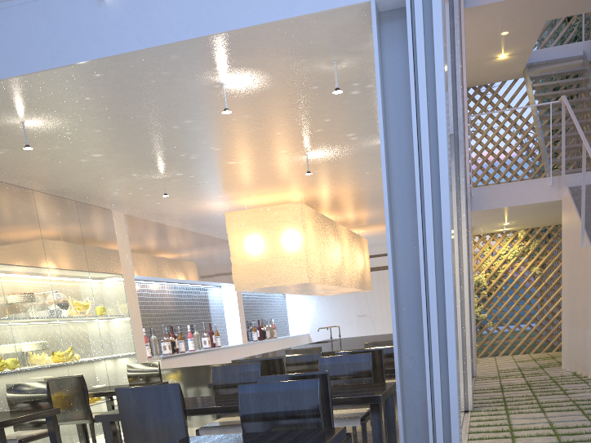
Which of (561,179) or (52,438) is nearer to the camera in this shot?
(52,438)

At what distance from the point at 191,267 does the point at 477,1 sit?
275 centimetres

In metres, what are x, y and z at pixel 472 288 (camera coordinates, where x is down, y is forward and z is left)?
(0.46, 5.32, -1.34)

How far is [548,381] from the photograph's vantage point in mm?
4454

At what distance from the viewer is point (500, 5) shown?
5.75 m

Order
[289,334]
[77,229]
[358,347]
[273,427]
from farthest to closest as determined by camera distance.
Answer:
[289,334], [358,347], [77,229], [273,427]

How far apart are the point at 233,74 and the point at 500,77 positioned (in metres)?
5.56

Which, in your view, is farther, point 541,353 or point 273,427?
point 541,353

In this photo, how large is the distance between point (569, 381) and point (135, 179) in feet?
9.57

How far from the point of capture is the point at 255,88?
2.38 metres

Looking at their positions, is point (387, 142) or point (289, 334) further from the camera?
point (289, 334)

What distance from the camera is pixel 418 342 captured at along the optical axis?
182 centimetres

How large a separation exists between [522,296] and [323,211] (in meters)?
3.26

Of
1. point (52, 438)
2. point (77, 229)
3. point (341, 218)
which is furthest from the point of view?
point (341, 218)

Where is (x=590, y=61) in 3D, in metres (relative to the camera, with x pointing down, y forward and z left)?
(-1.35, 7.14, -2.69)

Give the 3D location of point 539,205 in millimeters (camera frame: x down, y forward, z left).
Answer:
(-122, 5575, -1861)

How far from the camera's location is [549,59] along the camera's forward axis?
7.11 meters

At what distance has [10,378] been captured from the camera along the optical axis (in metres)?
2.89

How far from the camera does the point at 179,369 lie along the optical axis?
13.0ft

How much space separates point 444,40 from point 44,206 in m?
2.22

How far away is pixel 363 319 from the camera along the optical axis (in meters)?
7.44

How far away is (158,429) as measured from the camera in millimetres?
1801

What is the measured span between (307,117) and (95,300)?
162cm
